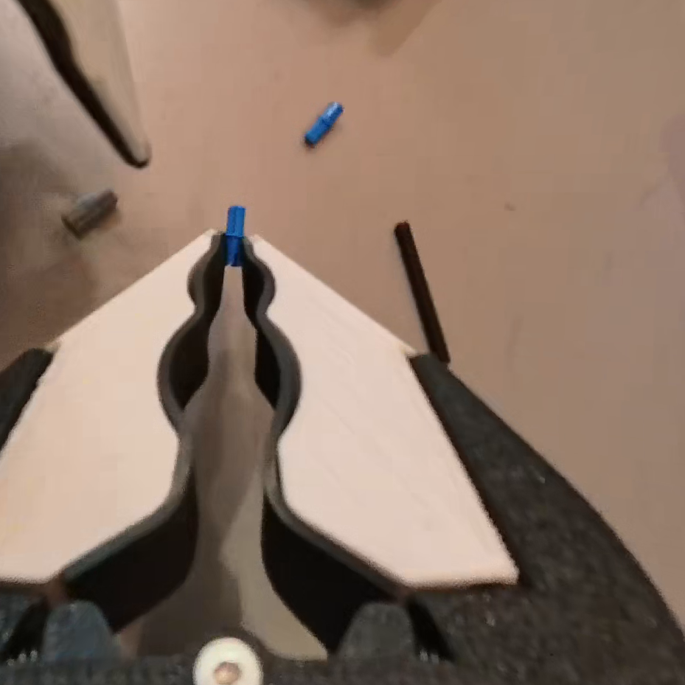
The distance from the spot at pixel [264, 102] to the black axle at [421, 290] is 80 mm.
From the lens, the black axle at [421, 290] is about 190 mm away.
In the real scene, the spot at pixel [191, 141] and the spot at pixel [183, 363] are separated by 108 mm, point to point.
Looking through the camera, the spot at pixel [191, 141] is about 179 mm away.
The estimated distance from the spot at pixel [537, 42] to the spot at pixel [439, 621] is 225 mm.
Seen from the camera, the spot at pixel [537, 42] lies at a depth of 229 mm.
The depth of the spot at pixel [264, 102] exceeds that of the spot at pixel [183, 363] by 92 mm.
Between the spot at pixel [80, 483] and the spot at pixel [408, 159], the one lying at greater depth is the spot at pixel [408, 159].
